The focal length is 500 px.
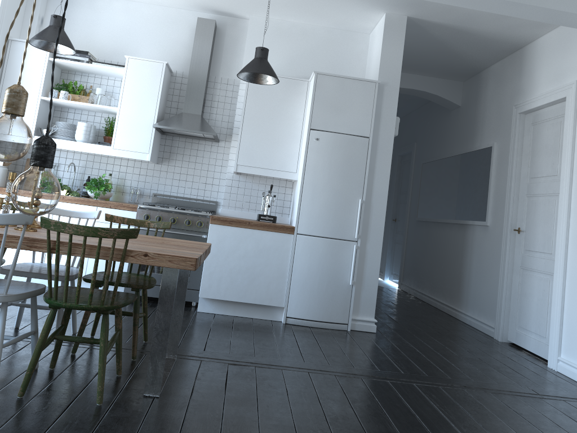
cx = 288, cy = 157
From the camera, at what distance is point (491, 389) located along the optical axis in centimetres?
333

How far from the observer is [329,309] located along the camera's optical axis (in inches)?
179

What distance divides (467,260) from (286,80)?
3117 millimetres

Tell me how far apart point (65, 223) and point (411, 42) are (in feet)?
14.7

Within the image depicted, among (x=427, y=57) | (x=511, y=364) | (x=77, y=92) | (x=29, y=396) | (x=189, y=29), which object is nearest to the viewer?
(x=29, y=396)

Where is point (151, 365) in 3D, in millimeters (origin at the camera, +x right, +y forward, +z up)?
(-690, 2495, -1044)

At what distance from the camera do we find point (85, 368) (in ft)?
9.01

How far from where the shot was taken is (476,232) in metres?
5.87

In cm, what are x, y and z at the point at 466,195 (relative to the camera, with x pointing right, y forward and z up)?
(223, 624, -48)

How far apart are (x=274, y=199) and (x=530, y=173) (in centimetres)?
261

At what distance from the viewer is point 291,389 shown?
285 cm

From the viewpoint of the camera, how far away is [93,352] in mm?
3038

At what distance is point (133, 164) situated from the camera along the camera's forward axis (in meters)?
5.37

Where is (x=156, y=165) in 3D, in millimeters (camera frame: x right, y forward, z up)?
(-1428, 5387, -89)

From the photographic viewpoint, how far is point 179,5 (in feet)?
18.0

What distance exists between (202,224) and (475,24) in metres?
3.35

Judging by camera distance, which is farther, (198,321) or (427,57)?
(427,57)

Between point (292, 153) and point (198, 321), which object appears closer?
point (198, 321)

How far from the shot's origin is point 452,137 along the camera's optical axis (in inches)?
274

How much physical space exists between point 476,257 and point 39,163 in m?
5.72

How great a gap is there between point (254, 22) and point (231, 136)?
1.29m

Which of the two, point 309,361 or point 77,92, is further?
point 77,92

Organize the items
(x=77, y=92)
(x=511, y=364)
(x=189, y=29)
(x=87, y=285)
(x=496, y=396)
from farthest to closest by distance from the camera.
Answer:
1. (x=189, y=29)
2. (x=77, y=92)
3. (x=87, y=285)
4. (x=511, y=364)
5. (x=496, y=396)
